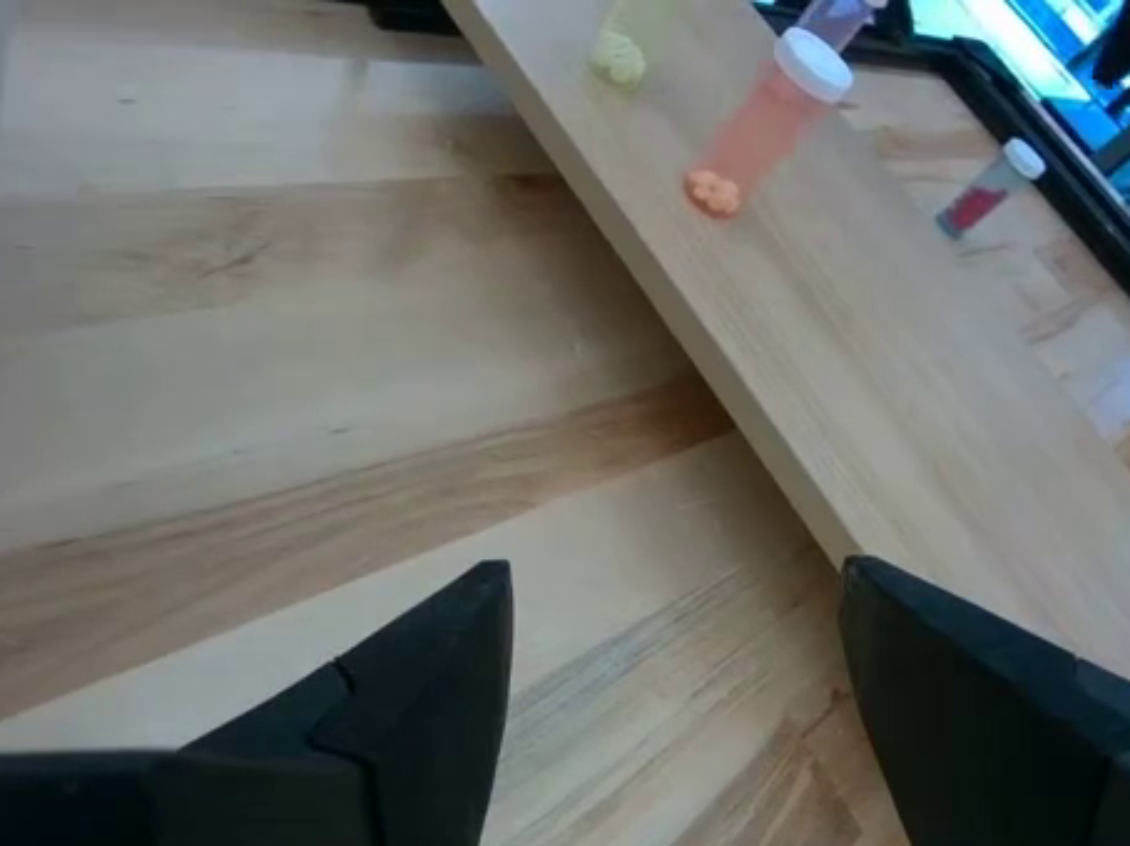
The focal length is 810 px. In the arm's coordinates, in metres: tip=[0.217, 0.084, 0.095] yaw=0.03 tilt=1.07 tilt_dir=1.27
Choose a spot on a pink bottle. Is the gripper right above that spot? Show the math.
Pink bottle: at (807, 78)
Spot straight below the gripper: (403, 778)
Offset right in the image: about 0.063 m
Offset up in the image: about 0.192 m
Image right, in the arm's axes = (cos(yaw), sin(yaw)) = (cos(0.03), sin(0.03)) = (1.000, 0.030)
Image up, in the arm's axes = (-sin(yaw), cos(yaw)) = (-0.030, 1.000)
Move = offset right * image right + offset up * image up = 0.063 * (1.000, 0.030) + 0.192 * (-0.030, 1.000) = (0.057, 0.194) m
Target = tip + move = (0.217, 0.084) + (0.057, 0.194) = (0.274, 0.278) m
Length of the move = sqrt(0.057^2 + 0.194^2) = 0.202 m
Lined up (within 0.02 m)? 0.202 >= 0.02, so no
